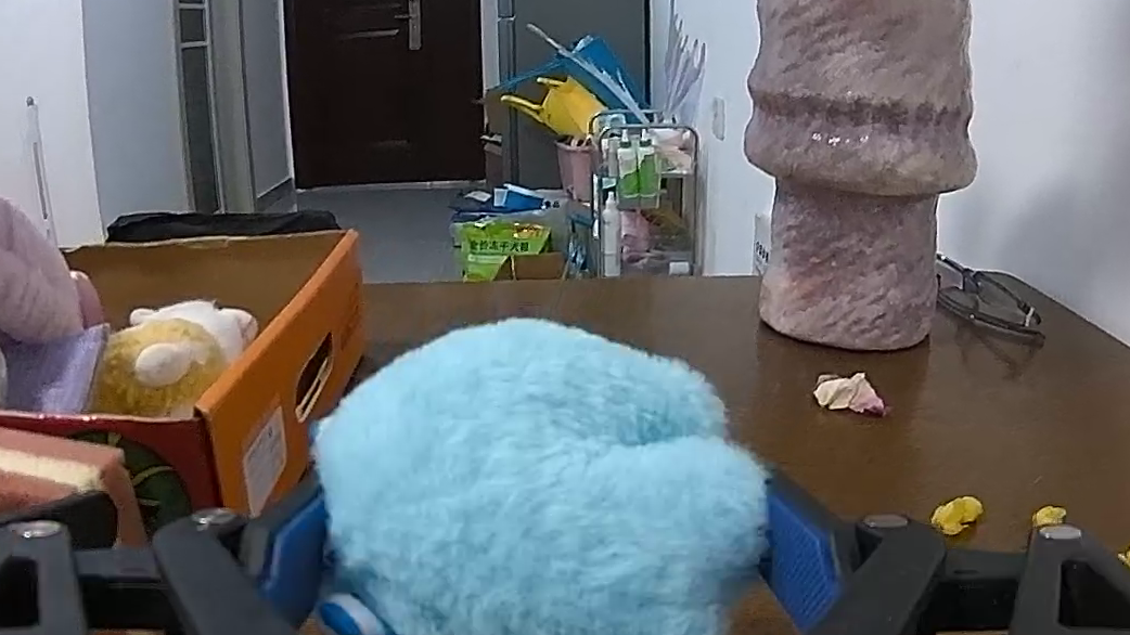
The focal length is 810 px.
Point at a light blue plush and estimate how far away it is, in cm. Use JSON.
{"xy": [547, 507], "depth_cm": 11.0}
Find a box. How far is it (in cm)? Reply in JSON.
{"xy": [239, 453], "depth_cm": 24.3}
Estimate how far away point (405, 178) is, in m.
4.683
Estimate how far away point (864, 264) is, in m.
0.416
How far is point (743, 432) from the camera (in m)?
0.348
